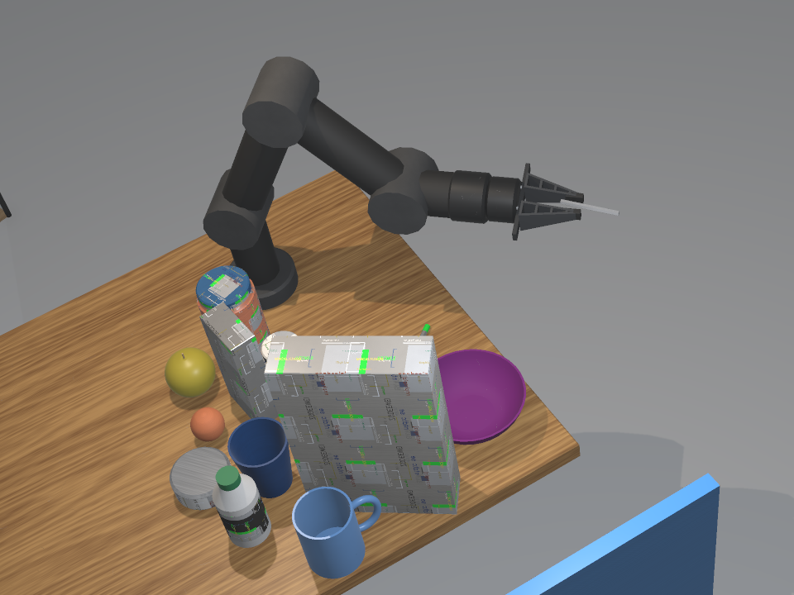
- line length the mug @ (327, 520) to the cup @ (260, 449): 0.15 m
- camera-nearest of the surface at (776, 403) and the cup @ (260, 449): The cup @ (260, 449)
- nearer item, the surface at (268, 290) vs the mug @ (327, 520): The mug @ (327, 520)
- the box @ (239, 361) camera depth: 1.78 m
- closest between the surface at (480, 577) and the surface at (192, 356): The surface at (192, 356)
